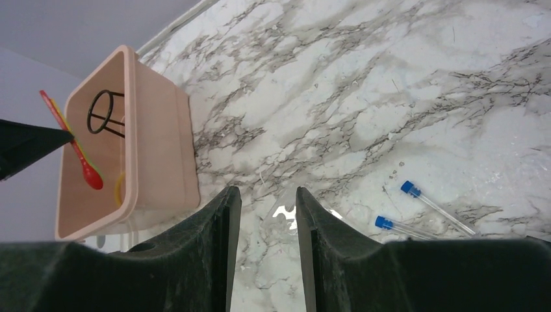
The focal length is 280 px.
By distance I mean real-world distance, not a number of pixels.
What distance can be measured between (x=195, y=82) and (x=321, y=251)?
0.559 meters

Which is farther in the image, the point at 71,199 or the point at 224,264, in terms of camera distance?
the point at 71,199

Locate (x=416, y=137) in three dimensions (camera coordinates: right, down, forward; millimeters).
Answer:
(161, -23, 324)

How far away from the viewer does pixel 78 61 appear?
76.9 cm

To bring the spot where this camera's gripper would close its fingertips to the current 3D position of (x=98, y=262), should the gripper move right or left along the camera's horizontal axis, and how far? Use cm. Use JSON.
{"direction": "left", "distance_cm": 2.0}

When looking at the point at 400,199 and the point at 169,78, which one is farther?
the point at 169,78

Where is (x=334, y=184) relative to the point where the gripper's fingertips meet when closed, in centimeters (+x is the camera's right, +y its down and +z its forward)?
(7.9, 1.6, 21.7)

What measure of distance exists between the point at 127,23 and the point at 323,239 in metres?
0.782

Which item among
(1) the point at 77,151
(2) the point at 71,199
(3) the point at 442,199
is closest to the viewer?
(3) the point at 442,199

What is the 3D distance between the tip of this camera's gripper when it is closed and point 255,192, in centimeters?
28.7

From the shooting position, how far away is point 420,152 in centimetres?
31.9

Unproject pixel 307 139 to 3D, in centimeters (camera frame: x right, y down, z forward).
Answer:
(4.3, -2.6, 40.3)

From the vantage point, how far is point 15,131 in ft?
1.065

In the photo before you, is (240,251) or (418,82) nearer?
(418,82)

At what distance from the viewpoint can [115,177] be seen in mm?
559

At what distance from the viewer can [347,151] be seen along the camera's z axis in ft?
1.201

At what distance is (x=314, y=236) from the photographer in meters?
0.083

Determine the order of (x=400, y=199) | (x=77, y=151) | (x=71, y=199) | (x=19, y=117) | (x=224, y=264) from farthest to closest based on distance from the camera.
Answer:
(x=19, y=117)
(x=71, y=199)
(x=77, y=151)
(x=400, y=199)
(x=224, y=264)

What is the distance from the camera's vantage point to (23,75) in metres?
0.711

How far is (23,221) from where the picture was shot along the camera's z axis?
63.2 cm

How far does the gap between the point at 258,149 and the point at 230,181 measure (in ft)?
0.236

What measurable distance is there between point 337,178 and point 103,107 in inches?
19.37

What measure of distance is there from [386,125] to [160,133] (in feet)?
1.114

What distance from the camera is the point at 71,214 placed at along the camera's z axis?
1.543 ft

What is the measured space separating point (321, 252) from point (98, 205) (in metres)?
0.560

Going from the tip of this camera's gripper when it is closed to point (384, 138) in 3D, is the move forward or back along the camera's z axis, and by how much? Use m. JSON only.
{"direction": "forward", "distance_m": 0.194}

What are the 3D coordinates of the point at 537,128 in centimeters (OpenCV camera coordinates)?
(25.0, -2.8, 26.7)
